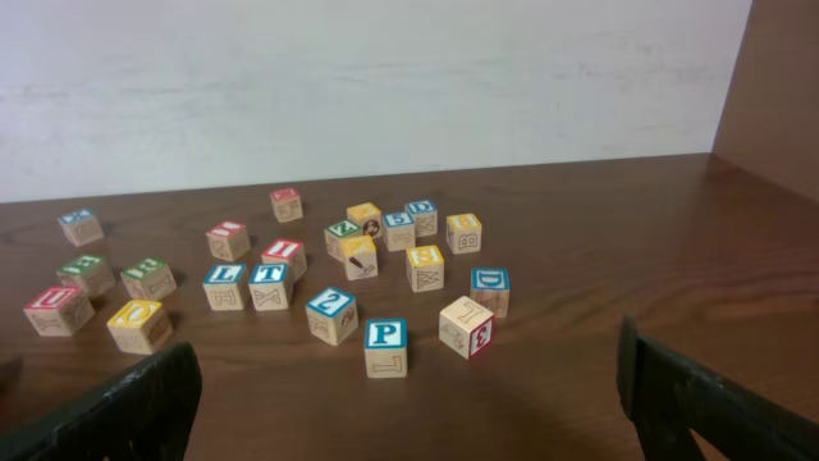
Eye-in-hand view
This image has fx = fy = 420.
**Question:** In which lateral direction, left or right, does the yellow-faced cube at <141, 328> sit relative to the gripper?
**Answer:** For the yellow-faced cube at <141, 328>, it's left.

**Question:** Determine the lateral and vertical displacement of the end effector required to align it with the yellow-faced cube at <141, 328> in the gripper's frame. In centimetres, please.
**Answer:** It's 20.2 cm left and 12.8 cm down.

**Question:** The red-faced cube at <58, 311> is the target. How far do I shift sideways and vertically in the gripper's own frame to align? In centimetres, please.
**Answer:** Move 28.6 cm left and 13.1 cm down.

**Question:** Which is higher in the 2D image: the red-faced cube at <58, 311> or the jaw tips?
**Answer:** The red-faced cube at <58, 311> is higher in the 2D image.

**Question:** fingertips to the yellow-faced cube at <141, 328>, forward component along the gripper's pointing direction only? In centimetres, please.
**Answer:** Roughly 18.0 cm.

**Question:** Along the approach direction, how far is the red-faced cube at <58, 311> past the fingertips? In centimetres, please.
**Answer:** Around 20.5 cm to go.

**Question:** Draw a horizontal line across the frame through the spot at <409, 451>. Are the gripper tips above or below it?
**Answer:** In the frame, the gripper tips are above the spot at <409, 451>.

